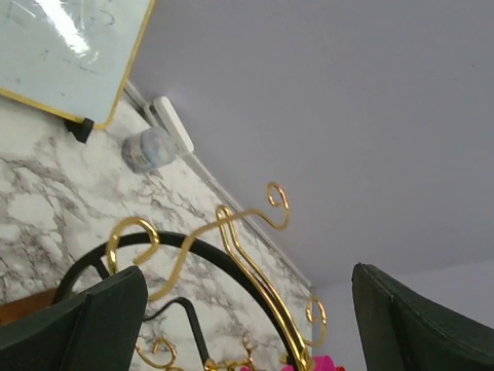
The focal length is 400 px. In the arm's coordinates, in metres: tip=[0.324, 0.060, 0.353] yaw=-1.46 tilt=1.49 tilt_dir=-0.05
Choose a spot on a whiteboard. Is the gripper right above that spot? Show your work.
Whiteboard: at (45, 39)
Spot straight below the gripper: left of the picture
Gap right in the picture ≈ 0.017 m
Gap up in the picture ≈ 0.327 m
Picture right, in the arm's axes = (cos(yaw), sin(yaw)) = (cos(-1.46), sin(-1.46)) = (0.111, -0.994)
Picture up, in the arm's axes = (-sin(yaw), cos(yaw)) = (0.994, 0.111)
Move = gap right × picture right + gap up × picture up = 0.017 × (0.111, -0.994) + 0.327 × (0.994, 0.111) = (0.327, 0.019) m
Goal = tip + move = (0.324, 0.060) + (0.327, 0.019) = (0.651, 0.079) m
Distance to move = √(0.327² + 0.019²) = 0.328 m
Lined up (within 0.02 m)? 0.328 ≥ 0.02, so no
